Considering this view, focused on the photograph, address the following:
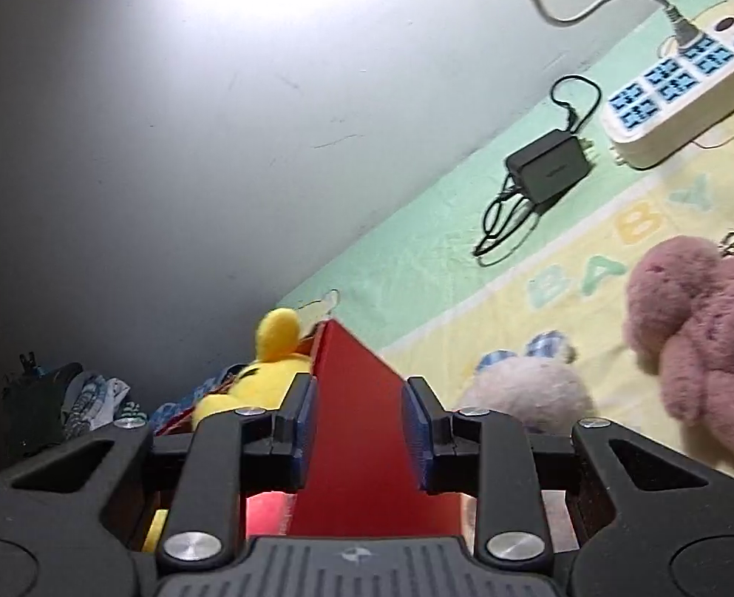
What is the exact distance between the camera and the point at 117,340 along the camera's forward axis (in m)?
0.967

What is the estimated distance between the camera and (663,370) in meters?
0.240

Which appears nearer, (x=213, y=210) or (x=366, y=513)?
(x=366, y=513)

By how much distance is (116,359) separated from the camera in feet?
3.283

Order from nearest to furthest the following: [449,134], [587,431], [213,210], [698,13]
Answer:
[587,431]
[698,13]
[449,134]
[213,210]

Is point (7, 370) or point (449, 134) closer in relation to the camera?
point (449, 134)

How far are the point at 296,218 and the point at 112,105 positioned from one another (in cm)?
31.2

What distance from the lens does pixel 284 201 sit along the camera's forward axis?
75.1 centimetres

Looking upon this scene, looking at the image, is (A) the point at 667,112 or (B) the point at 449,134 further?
(B) the point at 449,134

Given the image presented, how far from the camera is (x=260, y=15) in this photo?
1.949ft

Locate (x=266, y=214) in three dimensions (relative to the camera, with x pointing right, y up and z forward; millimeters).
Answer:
(-142, 117, 766)

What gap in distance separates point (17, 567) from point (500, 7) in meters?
0.659

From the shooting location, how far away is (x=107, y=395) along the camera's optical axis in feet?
2.946

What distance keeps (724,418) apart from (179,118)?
70.0cm

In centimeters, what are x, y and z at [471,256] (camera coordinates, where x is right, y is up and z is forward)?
(9.9, 4.0, 52.0)

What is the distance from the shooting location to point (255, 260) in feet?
2.683

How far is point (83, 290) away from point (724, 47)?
3.253 ft

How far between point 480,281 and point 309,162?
335 mm

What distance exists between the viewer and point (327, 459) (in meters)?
0.256

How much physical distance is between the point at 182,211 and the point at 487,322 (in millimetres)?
525

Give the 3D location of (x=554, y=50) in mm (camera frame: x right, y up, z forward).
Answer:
(226, 291, 583)

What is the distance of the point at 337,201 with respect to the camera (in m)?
0.743

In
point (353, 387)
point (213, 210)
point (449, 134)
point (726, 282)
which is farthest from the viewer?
point (213, 210)
